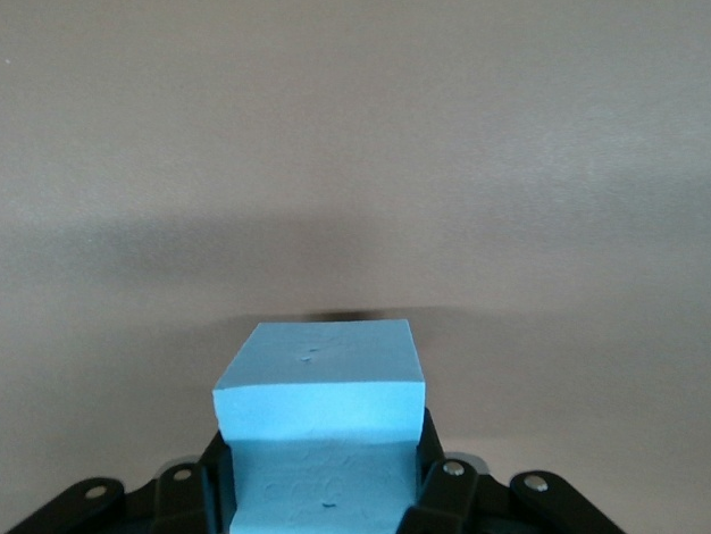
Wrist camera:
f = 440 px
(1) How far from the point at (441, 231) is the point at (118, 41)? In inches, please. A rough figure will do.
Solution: Around 7 inches
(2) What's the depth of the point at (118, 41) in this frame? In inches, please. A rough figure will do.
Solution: Around 8 inches
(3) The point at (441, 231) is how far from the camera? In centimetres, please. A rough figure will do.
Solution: Around 20 centimetres
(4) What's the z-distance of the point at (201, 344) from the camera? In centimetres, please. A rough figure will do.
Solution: Around 21 centimetres
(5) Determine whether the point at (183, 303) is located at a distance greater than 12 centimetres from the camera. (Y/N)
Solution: Y
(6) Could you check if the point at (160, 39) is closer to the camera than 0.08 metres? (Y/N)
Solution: N
